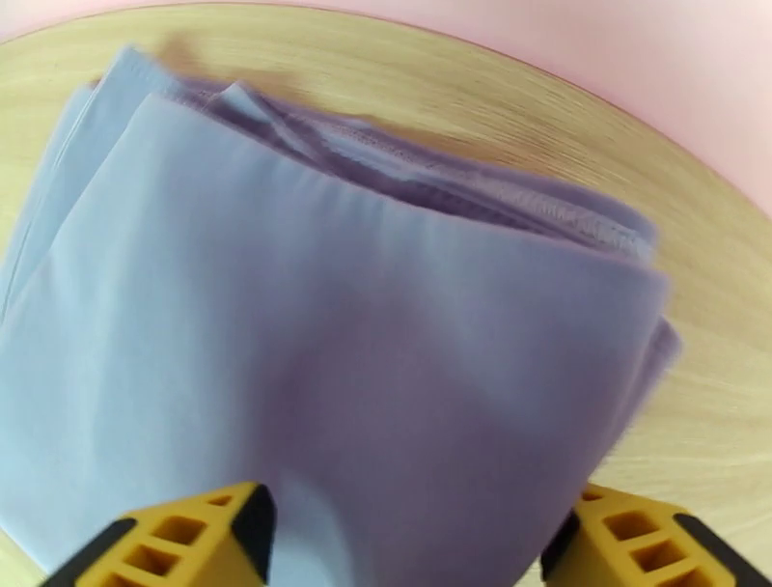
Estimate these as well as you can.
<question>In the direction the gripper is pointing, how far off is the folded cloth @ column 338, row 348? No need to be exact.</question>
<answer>~4 centimeters</answer>
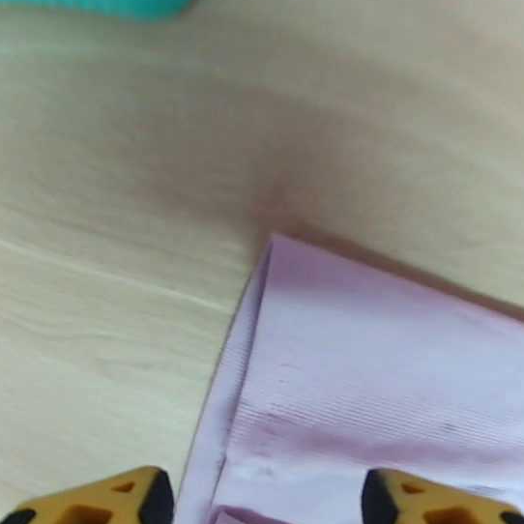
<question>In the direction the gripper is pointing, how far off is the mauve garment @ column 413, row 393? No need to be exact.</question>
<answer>~6 centimeters</answer>
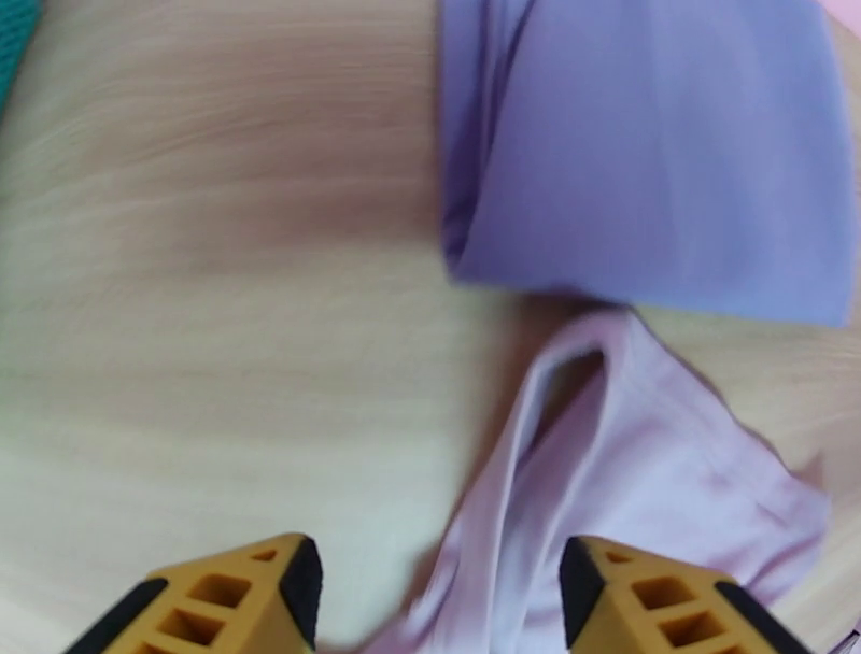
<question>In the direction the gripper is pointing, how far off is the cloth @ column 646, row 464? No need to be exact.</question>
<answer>~8 centimeters</answer>
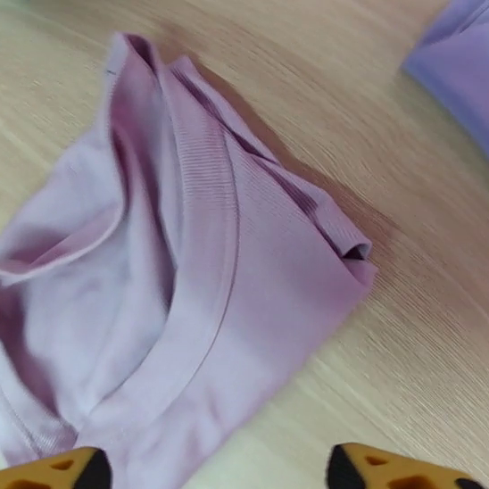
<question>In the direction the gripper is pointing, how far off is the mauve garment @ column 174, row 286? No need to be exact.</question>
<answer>~10 centimeters</answer>
